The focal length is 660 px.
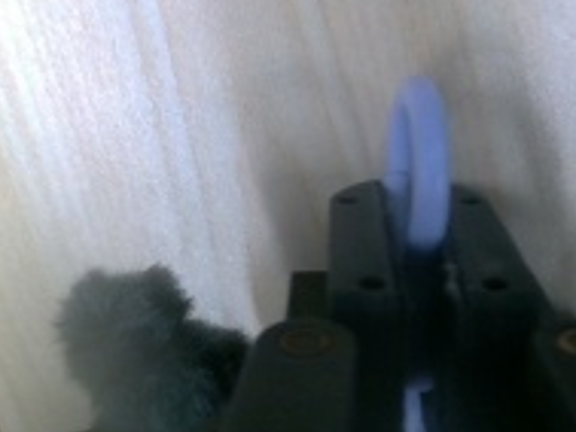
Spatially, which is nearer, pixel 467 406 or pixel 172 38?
pixel 467 406

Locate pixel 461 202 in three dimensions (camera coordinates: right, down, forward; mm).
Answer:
(24, -2, 89)

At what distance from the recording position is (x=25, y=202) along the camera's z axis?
0.410ft

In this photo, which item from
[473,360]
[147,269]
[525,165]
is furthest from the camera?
[147,269]

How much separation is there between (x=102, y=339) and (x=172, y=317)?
16 millimetres

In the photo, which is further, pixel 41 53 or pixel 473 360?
pixel 41 53

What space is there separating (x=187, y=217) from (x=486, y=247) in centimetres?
5.7

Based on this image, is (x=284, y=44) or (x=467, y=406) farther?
(x=284, y=44)

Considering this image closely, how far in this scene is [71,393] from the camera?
0.134 meters

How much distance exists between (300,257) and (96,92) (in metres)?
0.044

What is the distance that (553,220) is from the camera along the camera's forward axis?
0.328ft

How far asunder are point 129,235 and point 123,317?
0.019 m

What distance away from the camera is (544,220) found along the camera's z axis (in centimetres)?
10.0

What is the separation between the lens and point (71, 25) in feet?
0.367

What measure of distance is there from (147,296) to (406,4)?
2.42 inches

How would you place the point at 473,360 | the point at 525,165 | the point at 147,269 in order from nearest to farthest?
the point at 473,360, the point at 525,165, the point at 147,269

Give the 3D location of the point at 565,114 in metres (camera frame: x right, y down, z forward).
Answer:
(0.041, -0.015, 0.095)

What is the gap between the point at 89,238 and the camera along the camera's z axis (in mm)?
124

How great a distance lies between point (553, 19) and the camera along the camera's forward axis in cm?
9.2

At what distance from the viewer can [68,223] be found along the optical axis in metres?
0.124

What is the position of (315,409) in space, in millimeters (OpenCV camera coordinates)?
(3, 18, 62)

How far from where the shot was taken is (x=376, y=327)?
0.075 metres
